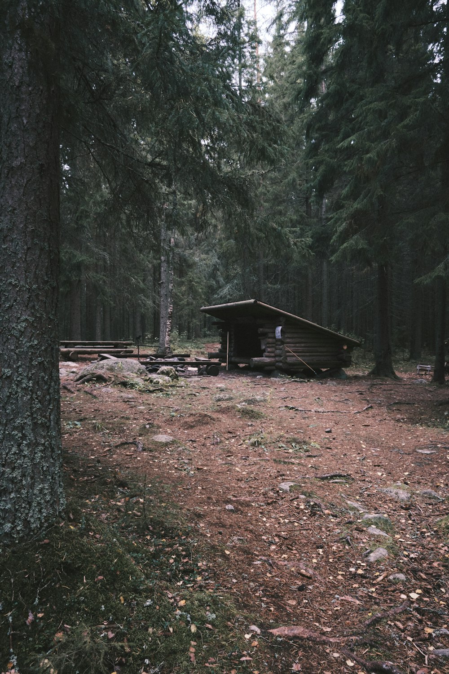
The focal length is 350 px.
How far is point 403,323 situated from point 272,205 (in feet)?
44.6

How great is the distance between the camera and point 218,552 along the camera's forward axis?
275 cm

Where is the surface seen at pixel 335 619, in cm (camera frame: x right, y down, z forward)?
(71, 182, 224)

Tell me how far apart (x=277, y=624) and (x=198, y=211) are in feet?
15.0

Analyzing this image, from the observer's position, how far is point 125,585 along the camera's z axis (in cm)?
220

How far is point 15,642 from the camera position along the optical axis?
176cm

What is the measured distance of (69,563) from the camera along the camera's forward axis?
2.24m

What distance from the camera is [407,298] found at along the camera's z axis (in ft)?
73.7

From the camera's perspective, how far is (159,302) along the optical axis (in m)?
27.1

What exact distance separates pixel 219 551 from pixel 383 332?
11205mm

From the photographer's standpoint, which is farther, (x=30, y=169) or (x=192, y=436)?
(x=192, y=436)

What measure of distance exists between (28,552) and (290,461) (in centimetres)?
342

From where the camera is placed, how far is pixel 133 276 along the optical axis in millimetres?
22078

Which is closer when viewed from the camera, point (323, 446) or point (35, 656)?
point (35, 656)

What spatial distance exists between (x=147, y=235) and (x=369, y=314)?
2517 cm

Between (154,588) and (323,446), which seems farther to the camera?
(323,446)

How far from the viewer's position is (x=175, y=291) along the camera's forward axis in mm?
25953

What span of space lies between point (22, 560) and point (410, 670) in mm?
2322

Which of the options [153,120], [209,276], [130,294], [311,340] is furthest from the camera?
[209,276]

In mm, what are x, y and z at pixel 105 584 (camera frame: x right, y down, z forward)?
(-740, 1540, 2172)

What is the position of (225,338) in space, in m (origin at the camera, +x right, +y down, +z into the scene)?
(0.03, 0.05, 15.72)

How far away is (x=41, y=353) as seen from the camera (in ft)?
8.21

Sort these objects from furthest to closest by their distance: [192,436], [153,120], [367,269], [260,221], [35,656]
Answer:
[367,269] > [192,436] > [260,221] > [153,120] > [35,656]
